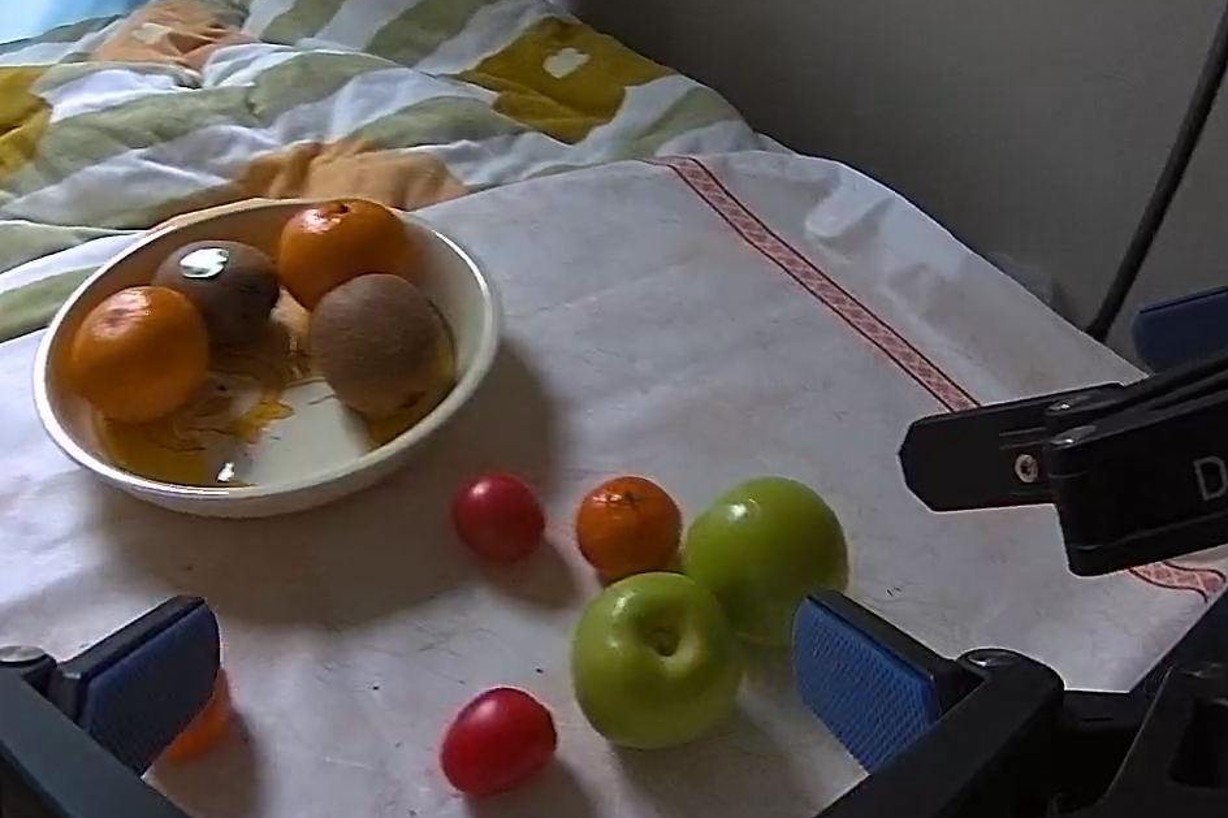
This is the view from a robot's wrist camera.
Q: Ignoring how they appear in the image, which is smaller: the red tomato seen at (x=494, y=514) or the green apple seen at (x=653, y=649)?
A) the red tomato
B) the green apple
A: A
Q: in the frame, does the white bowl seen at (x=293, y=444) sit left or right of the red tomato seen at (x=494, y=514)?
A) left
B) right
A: A
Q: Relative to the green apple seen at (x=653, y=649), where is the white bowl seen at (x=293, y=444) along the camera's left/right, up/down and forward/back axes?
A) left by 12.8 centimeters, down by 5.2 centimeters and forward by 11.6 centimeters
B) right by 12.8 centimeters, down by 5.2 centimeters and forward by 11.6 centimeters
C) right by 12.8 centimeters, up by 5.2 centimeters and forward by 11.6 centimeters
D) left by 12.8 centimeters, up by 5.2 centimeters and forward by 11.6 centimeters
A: D
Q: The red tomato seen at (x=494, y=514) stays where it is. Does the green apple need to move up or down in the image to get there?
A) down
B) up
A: B
